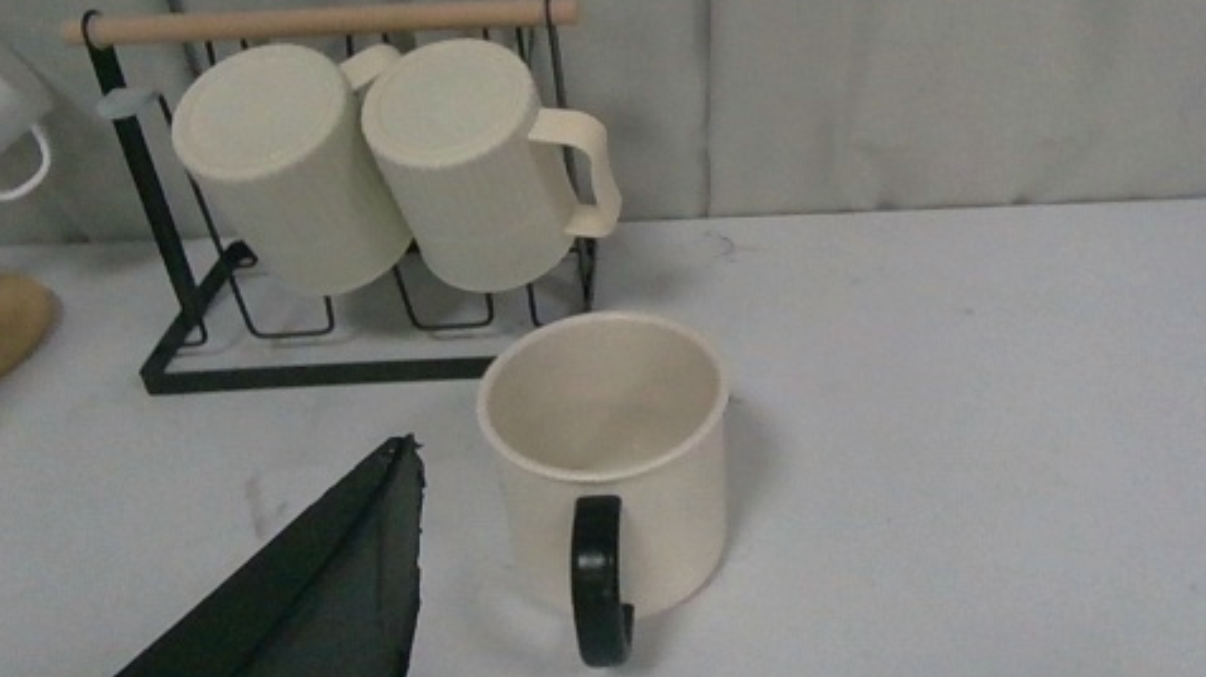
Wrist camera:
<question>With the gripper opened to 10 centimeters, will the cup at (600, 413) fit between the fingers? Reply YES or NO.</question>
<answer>YES</answer>
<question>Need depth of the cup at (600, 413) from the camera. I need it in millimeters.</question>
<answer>Around 439 millimeters</answer>
